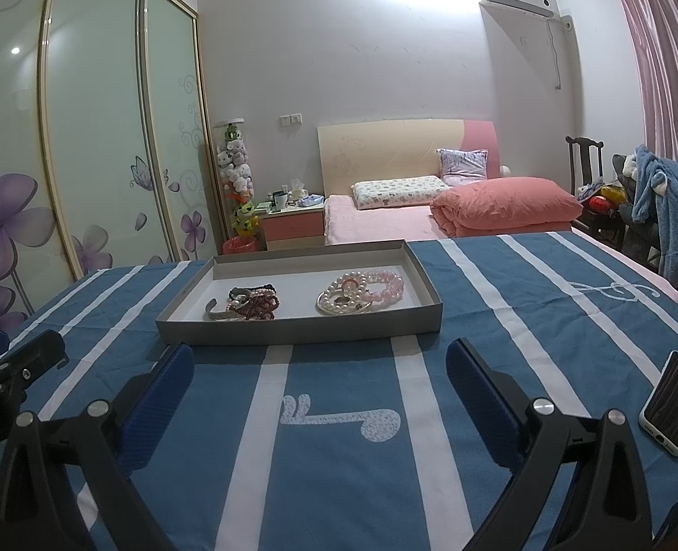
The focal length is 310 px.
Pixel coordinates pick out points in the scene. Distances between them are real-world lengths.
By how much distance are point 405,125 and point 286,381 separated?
2.278 metres

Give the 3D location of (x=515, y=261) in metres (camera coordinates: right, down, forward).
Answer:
(0.291, -0.019, 0.443)

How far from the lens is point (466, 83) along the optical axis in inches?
78.49

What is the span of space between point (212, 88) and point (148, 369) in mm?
2444

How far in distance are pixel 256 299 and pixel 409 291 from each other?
0.199m

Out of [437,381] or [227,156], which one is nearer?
[437,381]

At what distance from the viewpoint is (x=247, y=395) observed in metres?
0.253

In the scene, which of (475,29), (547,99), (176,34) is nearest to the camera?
(176,34)

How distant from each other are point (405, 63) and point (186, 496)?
261.8cm

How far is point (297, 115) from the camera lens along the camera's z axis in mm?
2102

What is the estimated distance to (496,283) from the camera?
1.268 ft

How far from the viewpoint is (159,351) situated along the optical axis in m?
0.313

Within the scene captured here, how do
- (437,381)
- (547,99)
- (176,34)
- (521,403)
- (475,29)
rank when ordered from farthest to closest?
(547,99)
(475,29)
(176,34)
(437,381)
(521,403)

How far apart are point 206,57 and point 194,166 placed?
98.7 centimetres

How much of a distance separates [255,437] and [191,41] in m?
2.641

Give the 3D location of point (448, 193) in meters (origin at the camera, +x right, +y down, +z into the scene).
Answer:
(0.547, -0.402, 1.422)

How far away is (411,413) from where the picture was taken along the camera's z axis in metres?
0.222

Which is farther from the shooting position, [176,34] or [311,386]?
[176,34]

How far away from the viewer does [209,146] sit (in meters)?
2.107

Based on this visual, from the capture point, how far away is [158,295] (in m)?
0.445

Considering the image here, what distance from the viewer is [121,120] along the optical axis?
1078 mm

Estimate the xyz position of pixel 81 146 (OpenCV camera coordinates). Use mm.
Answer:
(-1041, -511, 831)

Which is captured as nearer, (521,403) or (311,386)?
(521,403)
